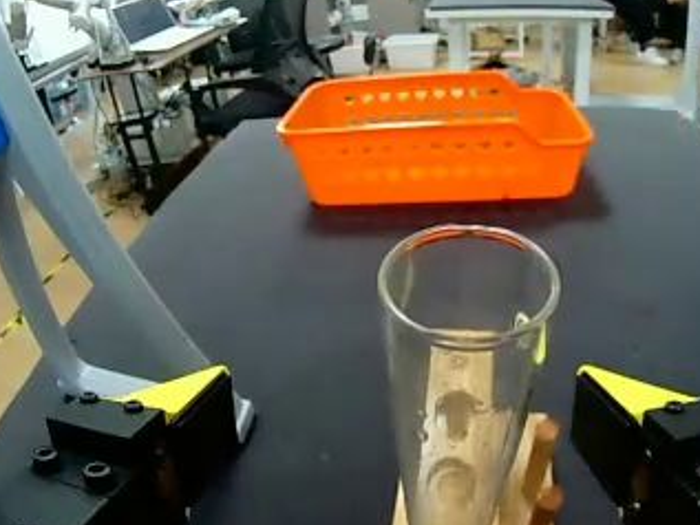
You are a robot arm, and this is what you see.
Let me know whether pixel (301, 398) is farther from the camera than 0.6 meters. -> No.
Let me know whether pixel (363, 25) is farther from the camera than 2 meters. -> Yes.
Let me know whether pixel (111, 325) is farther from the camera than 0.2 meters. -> Yes.
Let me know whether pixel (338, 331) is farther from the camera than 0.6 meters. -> No.
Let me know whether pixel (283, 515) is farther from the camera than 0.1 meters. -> Yes.
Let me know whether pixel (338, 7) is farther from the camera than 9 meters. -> No.
